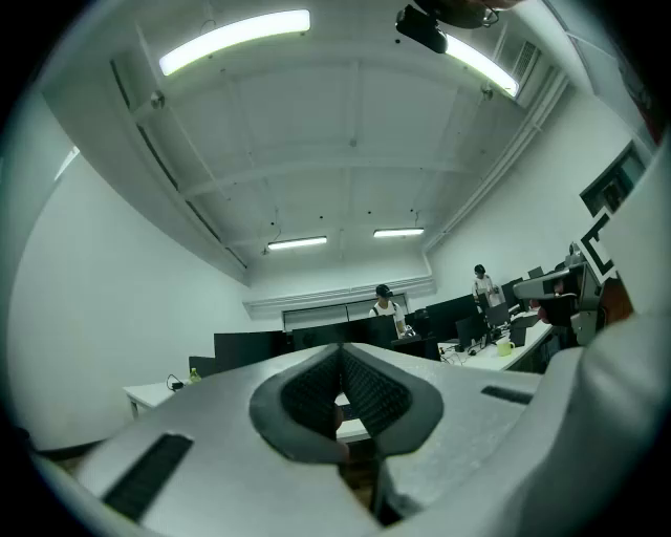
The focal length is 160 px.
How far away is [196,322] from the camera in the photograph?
6.483ft

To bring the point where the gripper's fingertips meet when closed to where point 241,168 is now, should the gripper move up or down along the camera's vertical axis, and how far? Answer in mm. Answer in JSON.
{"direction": "up", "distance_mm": 1589}

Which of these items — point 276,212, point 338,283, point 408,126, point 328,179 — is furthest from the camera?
point 338,283

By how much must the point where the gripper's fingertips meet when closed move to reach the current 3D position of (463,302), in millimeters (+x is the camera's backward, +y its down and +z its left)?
(-1202, 304, -1255)

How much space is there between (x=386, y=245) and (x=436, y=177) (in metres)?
2.326

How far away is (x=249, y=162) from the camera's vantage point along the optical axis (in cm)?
198.0

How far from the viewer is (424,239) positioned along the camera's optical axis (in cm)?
446.4

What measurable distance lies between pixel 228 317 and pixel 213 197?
2.438 metres

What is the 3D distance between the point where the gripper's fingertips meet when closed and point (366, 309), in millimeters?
4554

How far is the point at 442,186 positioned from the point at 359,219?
80.99 inches

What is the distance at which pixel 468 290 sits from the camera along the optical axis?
317.1 centimetres

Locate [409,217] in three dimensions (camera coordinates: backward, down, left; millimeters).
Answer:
(-3779, -1267, -1863)

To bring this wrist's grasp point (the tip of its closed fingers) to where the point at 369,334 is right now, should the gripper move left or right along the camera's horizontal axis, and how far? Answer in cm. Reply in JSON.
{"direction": "right", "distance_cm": 20.1}

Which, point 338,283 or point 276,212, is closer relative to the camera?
point 276,212

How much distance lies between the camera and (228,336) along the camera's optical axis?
98.5cm

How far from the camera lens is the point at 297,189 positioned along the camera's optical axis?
2.669m

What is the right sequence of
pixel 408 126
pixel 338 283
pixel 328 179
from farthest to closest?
pixel 338 283
pixel 328 179
pixel 408 126

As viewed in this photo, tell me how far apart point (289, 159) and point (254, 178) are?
0.631m

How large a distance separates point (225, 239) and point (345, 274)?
317.6 centimetres

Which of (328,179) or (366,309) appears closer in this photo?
(328,179)

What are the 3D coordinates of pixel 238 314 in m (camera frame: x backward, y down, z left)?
(-3.399, 1.150, 2.384)

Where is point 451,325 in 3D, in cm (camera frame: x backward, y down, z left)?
(-127.9, 56.7, -109.7)

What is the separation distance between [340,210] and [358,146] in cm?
142.3

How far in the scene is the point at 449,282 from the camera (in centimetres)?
380.9

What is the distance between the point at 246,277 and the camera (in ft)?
14.178

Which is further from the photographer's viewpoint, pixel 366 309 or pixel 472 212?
pixel 366 309

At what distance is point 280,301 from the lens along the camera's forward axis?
3.972m
